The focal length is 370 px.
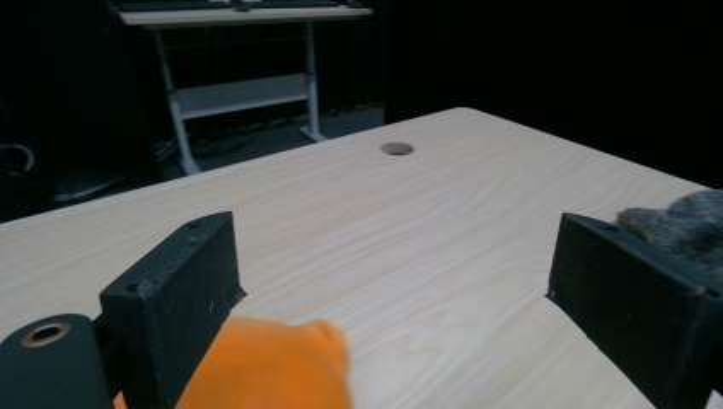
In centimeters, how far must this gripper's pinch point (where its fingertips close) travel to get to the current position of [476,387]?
18.1

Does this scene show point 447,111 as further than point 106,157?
No

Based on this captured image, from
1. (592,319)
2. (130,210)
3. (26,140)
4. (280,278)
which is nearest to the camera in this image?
(592,319)

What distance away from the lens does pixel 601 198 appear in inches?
17.25

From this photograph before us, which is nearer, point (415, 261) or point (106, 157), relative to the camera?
point (415, 261)

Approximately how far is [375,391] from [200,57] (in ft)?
7.161

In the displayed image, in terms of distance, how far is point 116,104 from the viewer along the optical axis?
54.65 inches

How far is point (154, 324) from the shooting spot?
0.200 ft

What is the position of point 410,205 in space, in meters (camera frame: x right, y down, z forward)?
(0.055, 0.001, 0.422)

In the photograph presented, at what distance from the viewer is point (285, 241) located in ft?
1.202

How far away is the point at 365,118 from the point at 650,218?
2263 millimetres

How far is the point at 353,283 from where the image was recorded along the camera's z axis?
0.318m

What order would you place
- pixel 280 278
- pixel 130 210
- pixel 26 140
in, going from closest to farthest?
pixel 280 278
pixel 130 210
pixel 26 140

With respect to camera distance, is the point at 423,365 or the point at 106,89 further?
the point at 106,89

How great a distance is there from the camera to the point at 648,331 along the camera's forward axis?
7.0cm

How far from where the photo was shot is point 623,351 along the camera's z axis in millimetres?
77

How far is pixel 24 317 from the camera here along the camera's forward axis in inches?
11.11

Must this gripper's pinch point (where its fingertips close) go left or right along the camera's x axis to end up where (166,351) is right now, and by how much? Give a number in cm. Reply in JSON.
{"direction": "left", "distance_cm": 4.4}

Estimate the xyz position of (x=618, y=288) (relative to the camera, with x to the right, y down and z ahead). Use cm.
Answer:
(5.4, 1.8, 7.7)

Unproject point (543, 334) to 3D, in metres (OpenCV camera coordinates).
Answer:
(0.136, 0.097, 0.275)

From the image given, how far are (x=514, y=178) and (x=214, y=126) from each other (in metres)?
2.114

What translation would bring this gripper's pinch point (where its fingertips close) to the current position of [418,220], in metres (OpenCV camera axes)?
(0.051, 0.009, 0.283)

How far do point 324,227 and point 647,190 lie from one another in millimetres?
403

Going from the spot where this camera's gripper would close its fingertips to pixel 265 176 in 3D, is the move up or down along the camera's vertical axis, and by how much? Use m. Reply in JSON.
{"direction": "up", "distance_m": 0.044}

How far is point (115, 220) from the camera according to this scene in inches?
15.37

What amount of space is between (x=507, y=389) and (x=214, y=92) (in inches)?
79.54

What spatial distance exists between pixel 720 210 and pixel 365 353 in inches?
13.48
